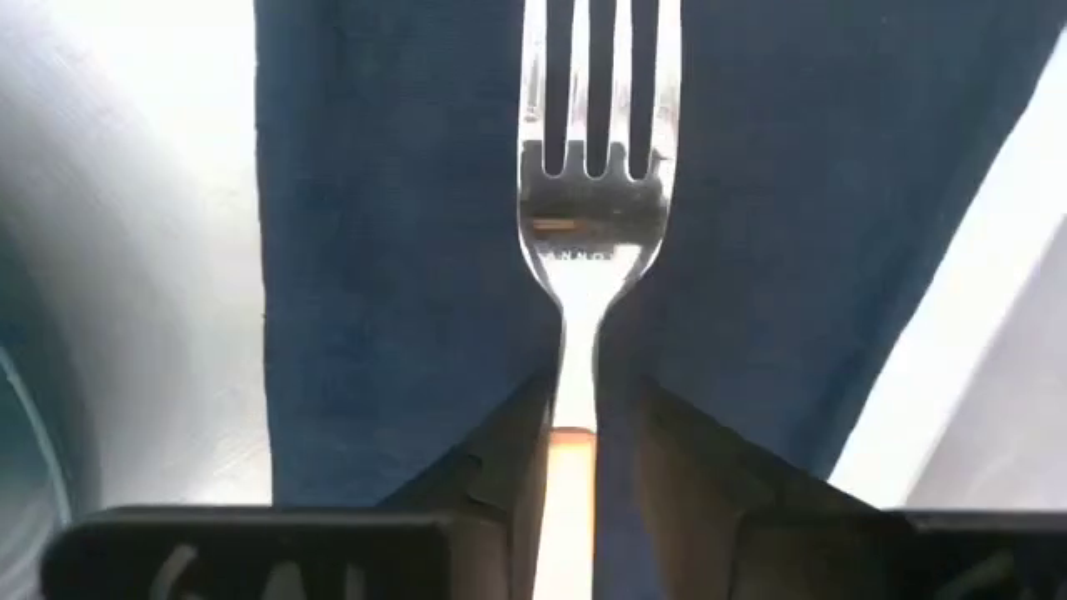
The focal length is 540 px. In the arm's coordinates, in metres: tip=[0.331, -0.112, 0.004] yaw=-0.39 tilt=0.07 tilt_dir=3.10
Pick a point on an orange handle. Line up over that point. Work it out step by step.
Orange handle: at (571, 459)
Going straight down, the gripper lands at: (588, 394)
Error right in the picture ≈ -0.003 m
Error up in the picture ≈ -0.013 m
Picture right, in the arm's axes = (cos(yaw), sin(yaw)) = (cos(-0.39), sin(-0.39)) = (0.925, -0.380)
Picture up, in the arm's axes = (-sin(yaw), cos(yaw)) = (0.380, 0.925)
Move = error right × picture right + error up × picture up = -0.003 × (0.925, -0.380) + (-0.013) × (0.380, 0.925) = (-0.008, -0.011) m
Target = tip + move = (0.331, -0.112) + (-0.008, -0.011) = (0.323, -0.123) m
Distance to move = √((-0.008)² + (-0.011)²) = 0.014 m
Lined up to begin with (within 0.02 m)? 0.014 < 0.02, so yes
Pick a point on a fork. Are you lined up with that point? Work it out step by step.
Fork: at (596, 204)
Going straight down, the gripper lands at: (588, 394)
Error right in the picture ≈ 0.000 m
Error up in the picture ≈ 0.038 m
Picture right, in the arm's axes = (cos(yaw), sin(yaw)) = (cos(-0.39), sin(-0.39)) = (0.925, -0.380)
Picture up, in the arm's axes = (-sin(yaw), cos(yaw)) = (0.380, 0.925)
Move = error right × picture right + error up × picture up = 0.000 × (0.925, -0.380) + 0.038 × (0.380, 0.925) = (0.014, 0.035) m
Target = tip + move = (0.331, -0.112) + (0.014, 0.035) = (0.345, -0.077) m
Distance to move = √(0.014² + 0.035²) = 0.038 m
Lined up (within 0.02 m)? 0.038 ≥ 0.02, so no
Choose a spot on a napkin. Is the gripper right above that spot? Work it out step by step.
Napkin: at (385, 250)
Going straight down, the gripper lands at: (588, 394)
Error right in the picture ≈ -0.040 m
Error up in the picture ≈ 0.028 m
Picture right, in the arm's axes = (cos(yaw), sin(yaw)) = (cos(-0.39), sin(-0.39)) = (0.925, -0.380)
Picture up, in the arm's axes = (-sin(yaw), cos(yaw)) = (0.380, 0.925)
Move = error right × picture right + error up × picture up = -0.040 × (0.925, -0.380) + 0.028 × (0.380, 0.925) = (-0.026, 0.041) m
Target = tip + move = (0.331, -0.112) + (-0.026, 0.041) = (0.305, -0.071) m
Distance to move = √((-0.026)² + 0.041²) = 0.049 m
Lined up (within 0.02 m)? 0.049 ≥ 0.02, so no
